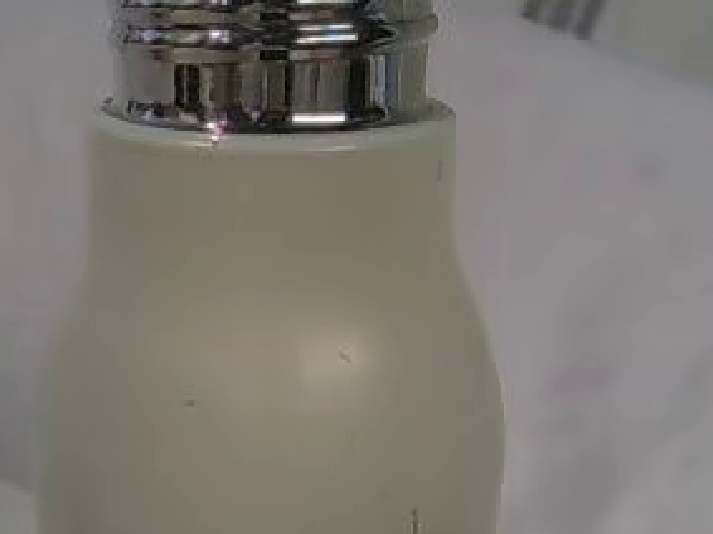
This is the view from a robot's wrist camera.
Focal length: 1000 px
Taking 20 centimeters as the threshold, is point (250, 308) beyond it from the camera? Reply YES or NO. NO.
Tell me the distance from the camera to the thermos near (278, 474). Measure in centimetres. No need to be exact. 11 centimeters.
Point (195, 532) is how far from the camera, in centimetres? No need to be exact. 12 centimeters.
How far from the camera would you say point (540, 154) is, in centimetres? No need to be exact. 52 centimeters.
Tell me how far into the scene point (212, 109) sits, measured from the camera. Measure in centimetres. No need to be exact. 11 centimeters.
